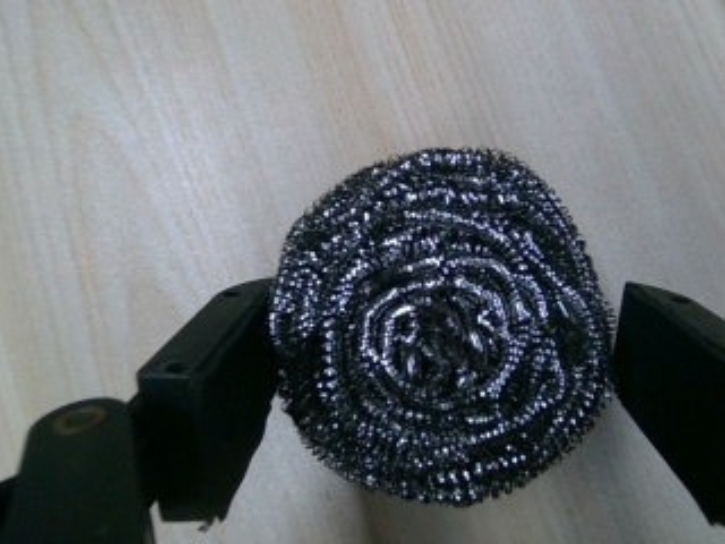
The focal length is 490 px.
Does the round steel wool scourer have a width larger than 7.7 cm?
No
What's the distance from my viewpoint to the round steel wool scourer? A rough figure will do.
Around 7 cm
